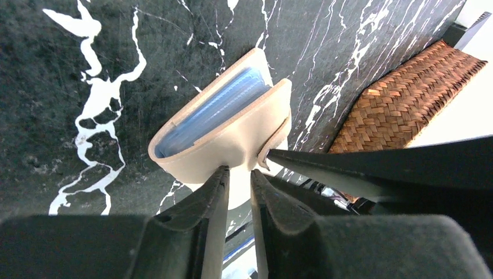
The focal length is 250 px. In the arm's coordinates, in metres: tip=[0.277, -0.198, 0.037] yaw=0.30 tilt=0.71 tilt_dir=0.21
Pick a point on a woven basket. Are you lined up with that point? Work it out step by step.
Woven basket: pixel (397, 104)
Spot straight below the gripper: (234, 168)
Error right in the picture ≈ 0.228 m
Error up in the picture ≈ -0.078 m (measured parallel to the ground, though from here the point appears above the landing spot)
Picture right, in the arm's axes = (cos(yaw), sin(yaw)) = (cos(0.30), sin(0.30)) = (0.955, 0.296)
Picture up, in the arm's axes = (-sin(yaw), cos(yaw)) = (-0.296, 0.955)
Move = error right × picture right + error up × picture up = 0.228 × (0.955, 0.296) + (-0.078) × (-0.296, 0.955) = (0.241, -0.007) m
New position = tip + move = (0.277, -0.198) + (0.241, -0.007) = (0.518, -0.205) m
Distance to move = √(0.241² + (-0.007)²) = 0.241 m
Lined up (within 0.02 m)? 0.241 ≥ 0.02, so no
